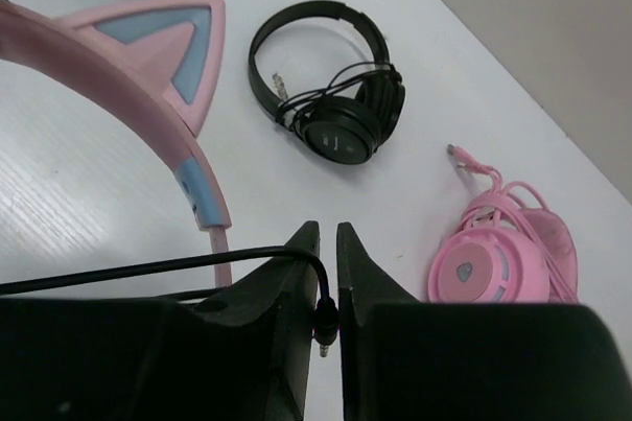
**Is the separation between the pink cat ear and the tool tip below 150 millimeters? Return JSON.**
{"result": true}

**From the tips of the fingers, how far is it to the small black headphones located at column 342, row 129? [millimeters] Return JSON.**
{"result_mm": 209}

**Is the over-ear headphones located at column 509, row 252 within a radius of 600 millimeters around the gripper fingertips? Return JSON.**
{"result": true}

